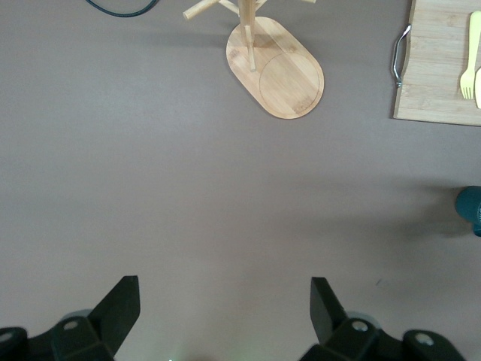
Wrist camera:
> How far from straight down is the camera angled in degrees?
8
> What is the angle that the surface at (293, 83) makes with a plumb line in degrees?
90
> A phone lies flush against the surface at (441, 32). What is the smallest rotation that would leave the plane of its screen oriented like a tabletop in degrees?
0
